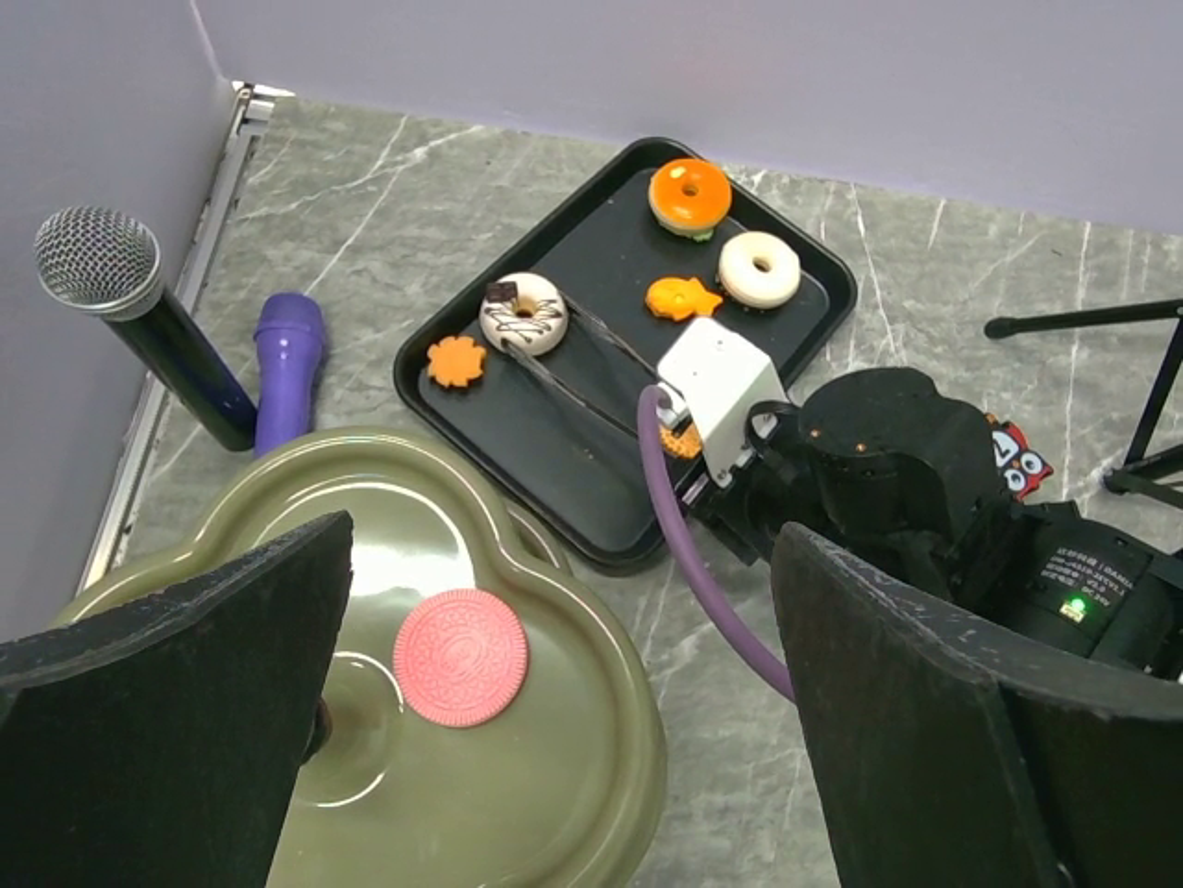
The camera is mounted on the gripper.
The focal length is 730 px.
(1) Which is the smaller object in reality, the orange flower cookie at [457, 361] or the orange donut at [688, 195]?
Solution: the orange flower cookie
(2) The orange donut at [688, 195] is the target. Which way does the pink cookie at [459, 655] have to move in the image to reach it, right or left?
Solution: right
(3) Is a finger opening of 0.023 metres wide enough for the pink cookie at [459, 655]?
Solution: no
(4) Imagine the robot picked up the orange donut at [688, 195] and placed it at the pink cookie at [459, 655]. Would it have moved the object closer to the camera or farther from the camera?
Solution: closer
